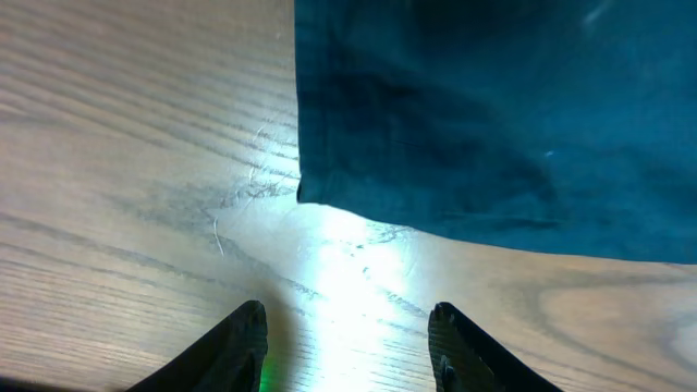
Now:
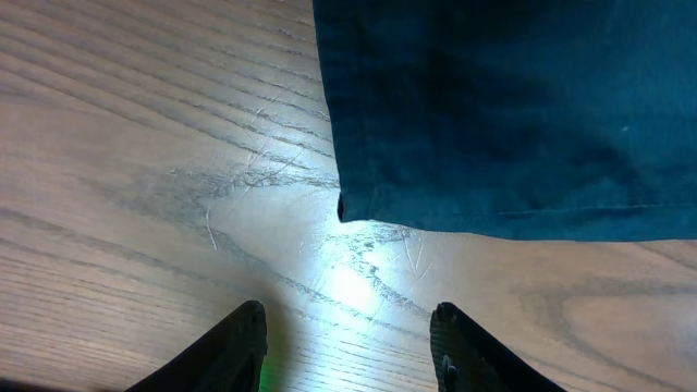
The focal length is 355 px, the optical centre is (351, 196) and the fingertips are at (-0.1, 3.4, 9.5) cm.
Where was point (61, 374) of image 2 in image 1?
[80, 375]
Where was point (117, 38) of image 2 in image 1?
[135, 72]
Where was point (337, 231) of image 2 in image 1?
[331, 235]
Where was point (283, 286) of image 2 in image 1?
[284, 287]
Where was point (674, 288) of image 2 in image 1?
[637, 278]
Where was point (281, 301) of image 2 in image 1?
[282, 300]
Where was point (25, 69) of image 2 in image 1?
[55, 99]
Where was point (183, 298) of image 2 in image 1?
[193, 300]
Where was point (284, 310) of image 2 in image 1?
[285, 309]
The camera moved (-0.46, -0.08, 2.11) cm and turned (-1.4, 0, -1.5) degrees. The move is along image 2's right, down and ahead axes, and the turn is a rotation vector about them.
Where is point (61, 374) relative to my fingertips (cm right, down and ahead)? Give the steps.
Same point in image 1: (80, 375)
Lens distortion: small
Without the rotation = (80, 375) rotated by (1.4, 0, 1.5) degrees = (79, 357)
Parallax in x = 79 − 61 = 18 px
Pixels from centre = 79 − 351 = -272 px
Depth = (focal length × move right − pixels from centre × move ahead) ÷ parallax = (355 × (-0.46) − (-272) × 2.11) ÷ 18 = (-163.3 − (-573.92)) ÷ 18 = 410.62 ÷ 18 = 22.8 cm
Right of the camera ≈ -18.9 cm
Down from the camera ≈ 11.6 cm
From the fingertips = (right, down, depth) − fingertips = (-18.9, 11.6, 22.8) − (-0.1, 3.4, 9.5) = (-18.8, 8.2, 13.3) cm
If I closed now, would that point be between the fingertips? no
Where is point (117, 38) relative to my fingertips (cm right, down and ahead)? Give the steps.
Same point in image 1: (135, 72)
Lens distortion: small, but the parallax is too slight for a reliable depth
Depth by eye ≈ 14.1 cm
Right of the camera ≈ -9.4 cm
Down from the camera ≈ -6.4 cm
From the fingertips = (right, down, depth) − fingertips = (-9.4, -6.4, 14.1) − (-0.1, 3.4, 9.5) = (-9.3, -9.8, 4.6) cm
If I closed now, would that point be between the fingertips? no
